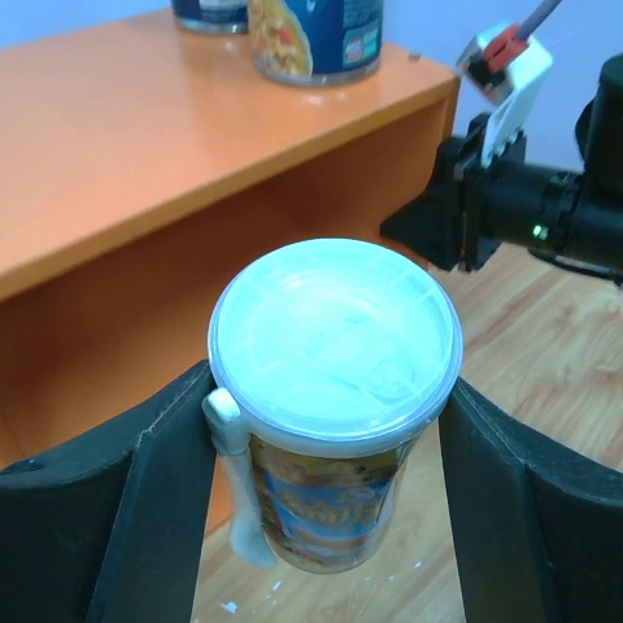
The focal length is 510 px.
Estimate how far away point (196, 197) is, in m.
0.23
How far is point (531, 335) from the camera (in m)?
0.63
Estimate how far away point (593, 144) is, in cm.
28.1
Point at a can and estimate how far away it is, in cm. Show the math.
Position in the image: (309, 42)
Edges: (252, 42), (380, 42)
Size in the image = 380 - 252 = 128 px
Physical size ≈ 7.7 cm
Depth = focal length * physical size / size in the image = 510 * 7.7 / 128 = 30.7 cm
